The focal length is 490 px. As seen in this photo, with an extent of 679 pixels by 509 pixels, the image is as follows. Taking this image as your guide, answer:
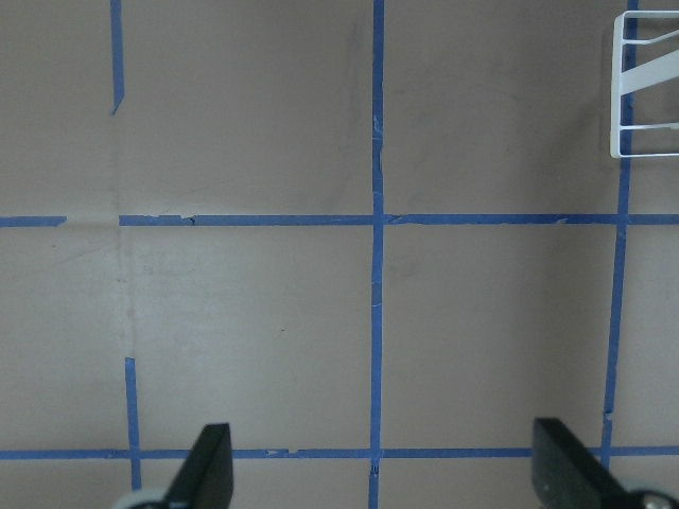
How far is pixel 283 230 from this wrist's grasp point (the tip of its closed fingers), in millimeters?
336

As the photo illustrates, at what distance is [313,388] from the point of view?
19.58 inches

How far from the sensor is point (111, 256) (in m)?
0.480

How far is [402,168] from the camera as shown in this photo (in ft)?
1.550

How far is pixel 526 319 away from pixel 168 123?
1.301ft

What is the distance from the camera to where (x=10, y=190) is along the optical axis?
1.548 ft

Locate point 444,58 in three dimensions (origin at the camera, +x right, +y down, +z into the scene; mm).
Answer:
(96, -183, 461)

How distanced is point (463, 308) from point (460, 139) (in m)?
0.164

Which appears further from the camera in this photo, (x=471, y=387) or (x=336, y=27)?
(x=471, y=387)

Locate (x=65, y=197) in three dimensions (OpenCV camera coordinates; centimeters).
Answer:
(-26.6, -5.5, 47.3)

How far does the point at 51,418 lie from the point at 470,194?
47.6cm

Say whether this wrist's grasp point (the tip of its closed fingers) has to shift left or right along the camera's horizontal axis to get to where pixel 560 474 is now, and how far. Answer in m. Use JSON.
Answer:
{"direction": "right", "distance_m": 0.044}

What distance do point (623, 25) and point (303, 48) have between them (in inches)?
11.56

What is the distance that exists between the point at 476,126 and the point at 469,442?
31.6 cm

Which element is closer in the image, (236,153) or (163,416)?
(236,153)

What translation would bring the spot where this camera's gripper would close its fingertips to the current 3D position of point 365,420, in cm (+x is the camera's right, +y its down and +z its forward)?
(1.2, 11.1, 34.1)

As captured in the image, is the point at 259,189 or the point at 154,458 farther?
the point at 154,458

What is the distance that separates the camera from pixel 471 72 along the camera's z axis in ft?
1.519

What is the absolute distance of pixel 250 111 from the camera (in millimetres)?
465

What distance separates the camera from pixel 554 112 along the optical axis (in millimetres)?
468

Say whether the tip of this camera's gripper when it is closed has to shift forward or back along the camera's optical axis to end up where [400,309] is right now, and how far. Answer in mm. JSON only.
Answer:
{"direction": "forward", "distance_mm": 328}

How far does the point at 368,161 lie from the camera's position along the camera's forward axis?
47.2 centimetres

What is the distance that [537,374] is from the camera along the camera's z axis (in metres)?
0.498

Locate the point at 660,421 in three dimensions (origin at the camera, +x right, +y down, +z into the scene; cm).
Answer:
(32.8, 17.2, 50.4)

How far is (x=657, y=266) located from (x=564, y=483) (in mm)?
445
